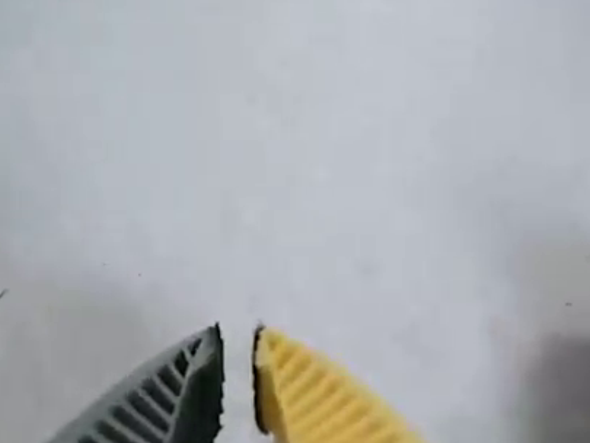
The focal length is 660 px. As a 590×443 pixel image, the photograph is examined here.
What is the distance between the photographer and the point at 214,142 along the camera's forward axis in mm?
247

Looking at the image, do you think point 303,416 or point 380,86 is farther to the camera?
point 380,86

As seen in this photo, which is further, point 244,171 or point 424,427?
point 244,171

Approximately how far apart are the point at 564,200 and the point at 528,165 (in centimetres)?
1.9

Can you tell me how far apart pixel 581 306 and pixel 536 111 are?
0.278ft

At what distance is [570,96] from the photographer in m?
0.271

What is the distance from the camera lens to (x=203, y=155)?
0.243 m

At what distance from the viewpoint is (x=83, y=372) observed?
0.643 feet

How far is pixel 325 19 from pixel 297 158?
0.077m

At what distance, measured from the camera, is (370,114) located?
0.851 ft

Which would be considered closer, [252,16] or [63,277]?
[63,277]

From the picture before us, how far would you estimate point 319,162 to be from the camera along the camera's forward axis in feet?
0.804

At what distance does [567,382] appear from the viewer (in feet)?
0.673

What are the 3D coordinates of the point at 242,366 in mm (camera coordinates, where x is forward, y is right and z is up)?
(201, -16, -45)

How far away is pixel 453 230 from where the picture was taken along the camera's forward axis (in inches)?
9.15

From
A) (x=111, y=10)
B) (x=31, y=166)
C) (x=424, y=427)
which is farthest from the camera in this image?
(x=111, y=10)

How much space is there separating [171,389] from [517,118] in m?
0.199

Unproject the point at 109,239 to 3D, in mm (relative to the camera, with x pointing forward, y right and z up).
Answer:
(221, -63, -6)

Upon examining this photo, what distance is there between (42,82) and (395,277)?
15.6 centimetres

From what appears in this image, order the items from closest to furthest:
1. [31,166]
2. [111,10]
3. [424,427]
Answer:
[424,427] < [31,166] < [111,10]

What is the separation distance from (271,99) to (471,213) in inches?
3.47

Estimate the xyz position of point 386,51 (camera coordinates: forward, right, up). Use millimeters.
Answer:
(279, 38, 71)

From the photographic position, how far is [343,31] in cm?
28.4
